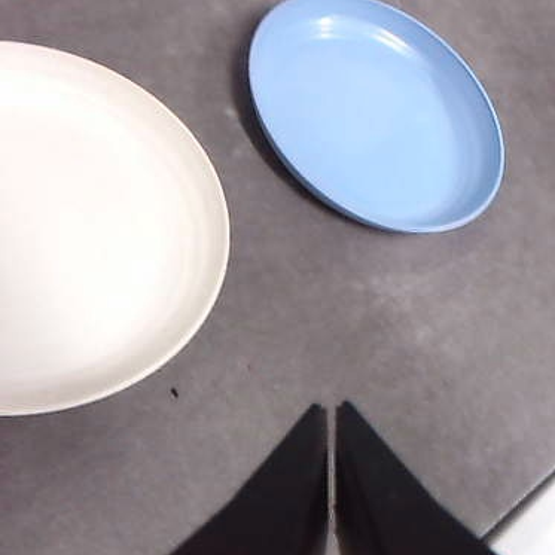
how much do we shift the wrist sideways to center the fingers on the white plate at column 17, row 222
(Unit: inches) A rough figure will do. Close to 6 inches to the left.
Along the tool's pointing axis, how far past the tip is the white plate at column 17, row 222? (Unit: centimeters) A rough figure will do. Still 22 centimeters.
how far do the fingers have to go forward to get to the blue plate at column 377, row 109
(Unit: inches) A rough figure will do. 16 inches.
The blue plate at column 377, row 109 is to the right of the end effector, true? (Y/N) Y.
